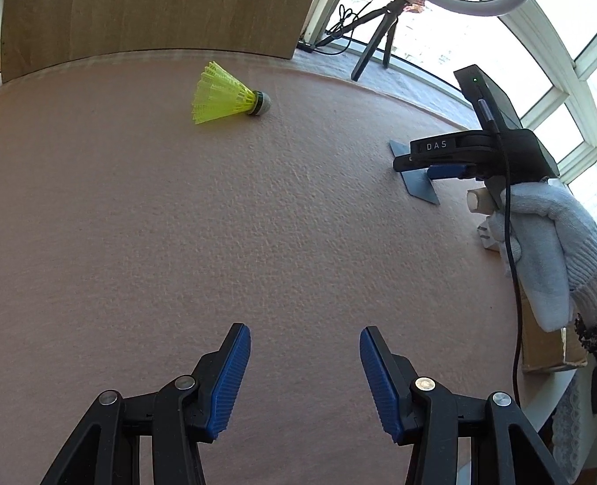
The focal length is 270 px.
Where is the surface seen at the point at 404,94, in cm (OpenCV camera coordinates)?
(21.3, -30.5, 46.6)

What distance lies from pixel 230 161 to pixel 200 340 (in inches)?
6.03

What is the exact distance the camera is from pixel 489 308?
0.254 metres

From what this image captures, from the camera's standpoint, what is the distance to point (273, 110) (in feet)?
0.938

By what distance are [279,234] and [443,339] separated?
17.5cm

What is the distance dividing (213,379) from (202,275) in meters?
0.107

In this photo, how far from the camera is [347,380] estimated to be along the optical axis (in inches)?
6.74

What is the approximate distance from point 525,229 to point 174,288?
0.275 meters

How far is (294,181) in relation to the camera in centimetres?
24.2

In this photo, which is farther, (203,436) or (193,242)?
(193,242)

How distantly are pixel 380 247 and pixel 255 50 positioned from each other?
0.360 meters

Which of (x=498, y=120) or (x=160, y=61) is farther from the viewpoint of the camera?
(x=160, y=61)

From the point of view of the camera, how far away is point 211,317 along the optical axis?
0.165 metres

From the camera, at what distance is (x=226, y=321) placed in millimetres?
167

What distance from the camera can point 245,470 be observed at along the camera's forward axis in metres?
0.121

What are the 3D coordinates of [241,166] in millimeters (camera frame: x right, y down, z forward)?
(-50, -68, 232)

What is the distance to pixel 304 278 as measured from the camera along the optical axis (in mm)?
199

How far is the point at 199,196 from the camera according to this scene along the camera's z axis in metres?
0.204

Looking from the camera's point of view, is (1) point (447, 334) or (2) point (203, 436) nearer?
(2) point (203, 436)

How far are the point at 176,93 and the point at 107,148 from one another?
0.362 ft

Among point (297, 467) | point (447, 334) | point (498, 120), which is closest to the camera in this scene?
point (297, 467)

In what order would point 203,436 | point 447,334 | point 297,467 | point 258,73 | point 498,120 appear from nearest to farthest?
point 203,436
point 297,467
point 498,120
point 447,334
point 258,73

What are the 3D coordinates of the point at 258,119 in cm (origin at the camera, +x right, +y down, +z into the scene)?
(-4.3, -13.3, 27.1)
